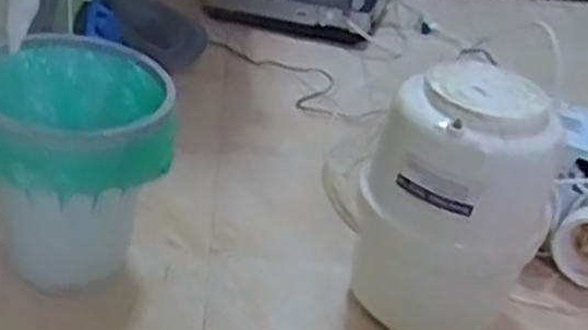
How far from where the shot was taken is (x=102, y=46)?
1.152m

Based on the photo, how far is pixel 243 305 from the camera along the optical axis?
1.166m

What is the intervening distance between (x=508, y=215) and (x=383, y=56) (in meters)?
0.888

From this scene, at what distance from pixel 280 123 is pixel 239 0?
18.65 inches

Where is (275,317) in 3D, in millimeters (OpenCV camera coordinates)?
(-25, 206, 1155)

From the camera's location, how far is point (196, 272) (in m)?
1.182

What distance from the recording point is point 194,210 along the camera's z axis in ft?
4.316

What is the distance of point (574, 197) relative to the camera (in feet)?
4.171

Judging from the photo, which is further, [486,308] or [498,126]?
[486,308]

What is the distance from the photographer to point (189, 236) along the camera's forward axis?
125.4cm

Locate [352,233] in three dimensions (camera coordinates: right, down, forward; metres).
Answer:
(0.090, 0.106, 1.330)

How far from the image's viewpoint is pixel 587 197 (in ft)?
4.150

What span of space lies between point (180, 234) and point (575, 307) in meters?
0.577

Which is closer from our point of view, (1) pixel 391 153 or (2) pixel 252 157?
(1) pixel 391 153

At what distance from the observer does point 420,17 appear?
2.035 metres

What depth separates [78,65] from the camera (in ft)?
3.763

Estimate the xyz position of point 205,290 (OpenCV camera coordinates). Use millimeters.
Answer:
(-120, 171, 1161)

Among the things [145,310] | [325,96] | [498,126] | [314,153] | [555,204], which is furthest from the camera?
[325,96]

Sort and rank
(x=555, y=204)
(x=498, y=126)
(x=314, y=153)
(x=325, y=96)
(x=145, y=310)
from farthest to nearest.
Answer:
(x=325, y=96)
(x=314, y=153)
(x=555, y=204)
(x=145, y=310)
(x=498, y=126)

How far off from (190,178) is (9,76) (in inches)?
14.86

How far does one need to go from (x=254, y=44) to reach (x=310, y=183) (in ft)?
1.671

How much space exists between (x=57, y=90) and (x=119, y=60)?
9.3 cm

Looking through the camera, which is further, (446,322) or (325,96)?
(325,96)
